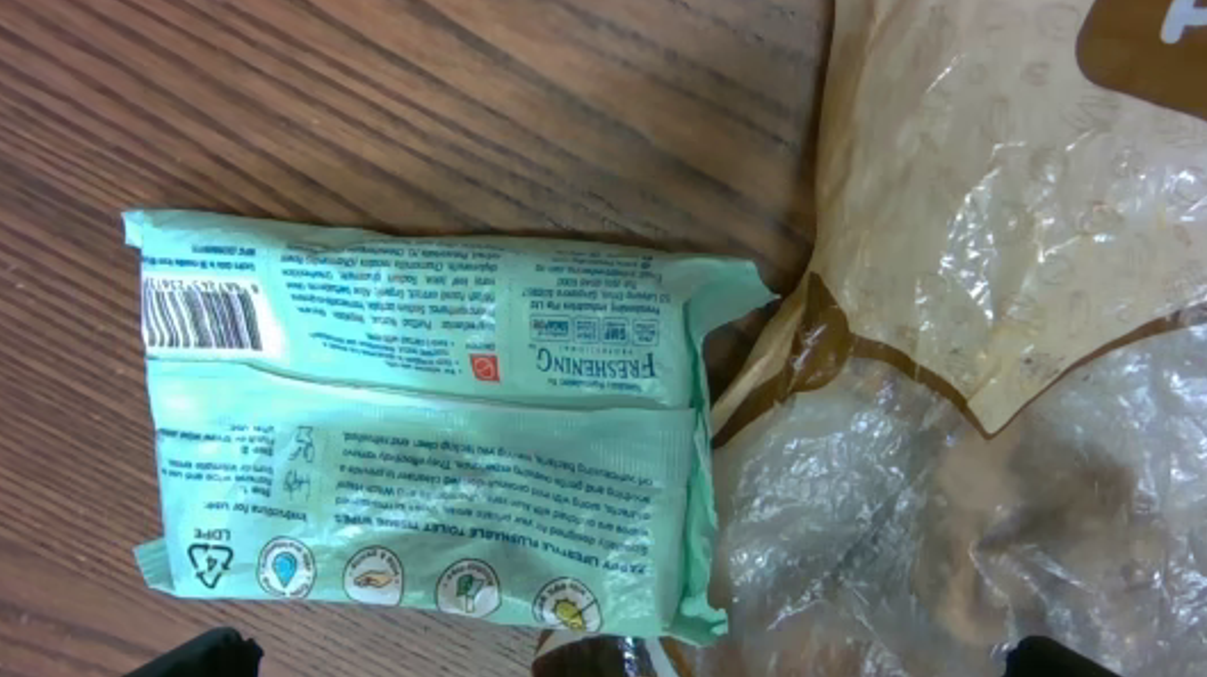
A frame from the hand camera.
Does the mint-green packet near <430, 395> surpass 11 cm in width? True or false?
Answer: False.
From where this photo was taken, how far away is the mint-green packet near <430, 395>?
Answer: Roughly 13.3 cm.
